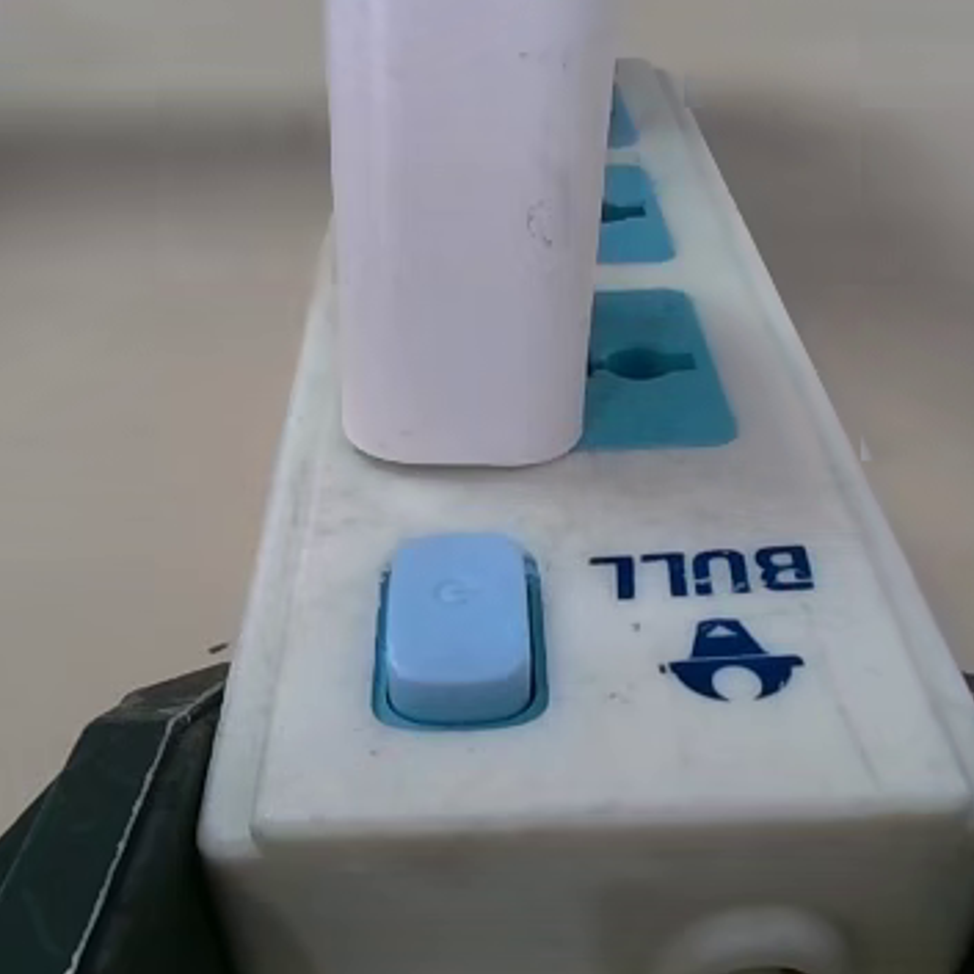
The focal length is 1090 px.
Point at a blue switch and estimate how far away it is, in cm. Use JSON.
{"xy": [456, 627], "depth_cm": 7.8}
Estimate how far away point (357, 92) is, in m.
0.078
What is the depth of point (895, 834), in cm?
7.0
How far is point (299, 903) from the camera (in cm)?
7.2
